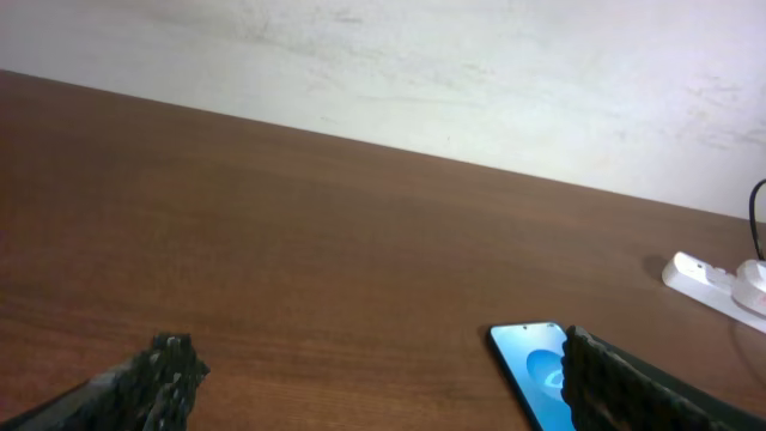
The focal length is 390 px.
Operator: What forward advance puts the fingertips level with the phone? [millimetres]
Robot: About 174 mm along the axis.
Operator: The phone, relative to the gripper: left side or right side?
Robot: It's right for the phone.
